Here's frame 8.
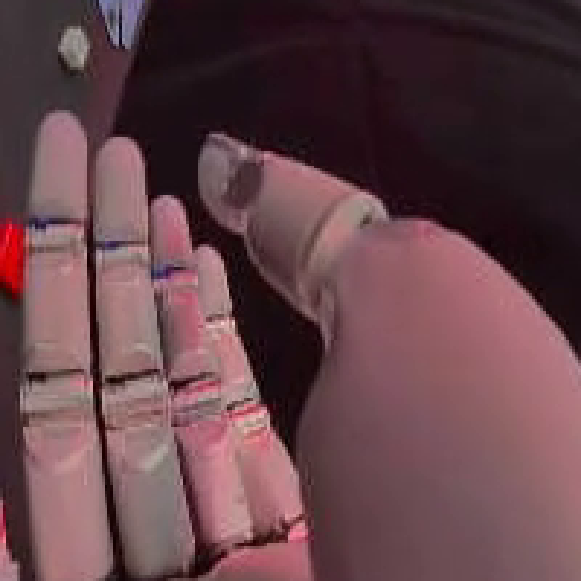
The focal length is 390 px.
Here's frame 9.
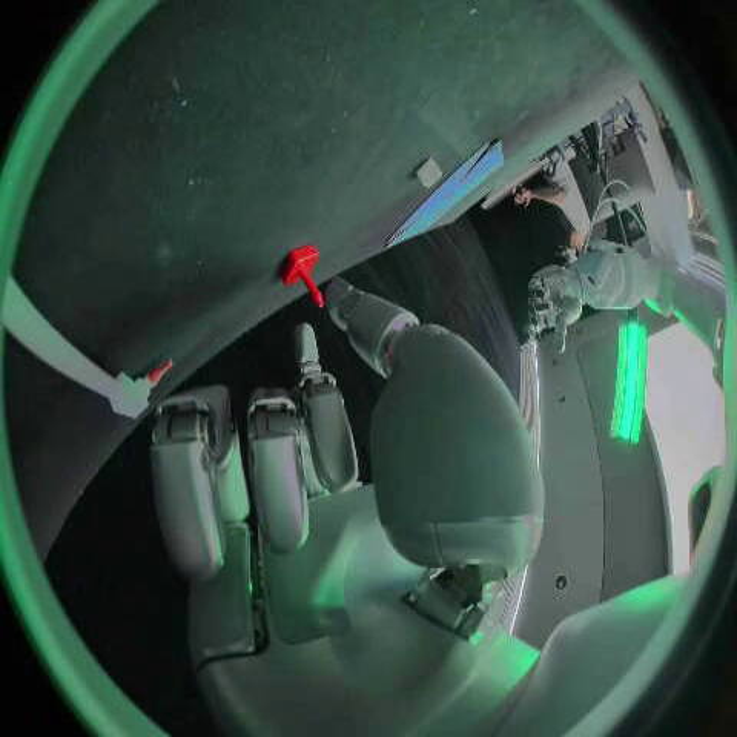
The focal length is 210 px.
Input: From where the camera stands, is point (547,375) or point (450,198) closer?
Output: Point (450,198)
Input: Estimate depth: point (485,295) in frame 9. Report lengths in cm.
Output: 170.6 cm
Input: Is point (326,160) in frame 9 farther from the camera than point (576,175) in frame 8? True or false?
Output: False
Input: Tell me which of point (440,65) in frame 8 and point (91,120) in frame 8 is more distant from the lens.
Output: Point (440,65) in frame 8
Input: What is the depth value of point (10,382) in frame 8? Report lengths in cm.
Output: 19.2 cm
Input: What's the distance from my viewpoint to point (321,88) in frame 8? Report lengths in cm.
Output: 80.2 cm
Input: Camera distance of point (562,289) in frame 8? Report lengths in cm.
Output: 63.5 cm
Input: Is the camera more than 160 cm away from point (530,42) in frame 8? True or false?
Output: False
